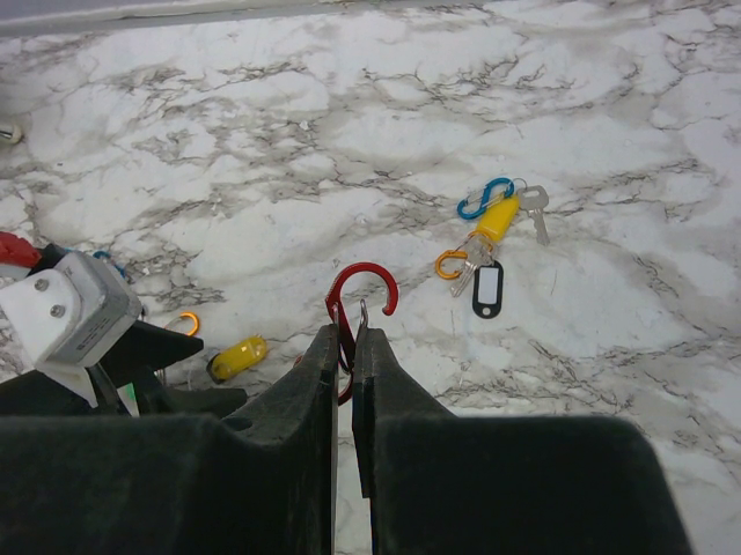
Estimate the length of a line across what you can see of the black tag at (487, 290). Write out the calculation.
Physical span: about 4.2 cm
Opposite edges: (486, 318), (489, 266)
Apparent span = sqrt((489 - 486)^2 + (318 - 266)^2) = 52 px
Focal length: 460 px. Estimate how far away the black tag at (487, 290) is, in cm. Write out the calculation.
Depth = focal length * physical span / apparent span = 460 * 4.2 / 52 = 37.2 cm
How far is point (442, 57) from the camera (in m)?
0.442
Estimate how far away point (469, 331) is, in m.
0.352
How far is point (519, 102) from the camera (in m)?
0.409
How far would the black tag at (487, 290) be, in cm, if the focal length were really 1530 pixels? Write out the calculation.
Depth = focal length * physical span / apparent span = 1530 * 4.2 / 52 = 123.6 cm
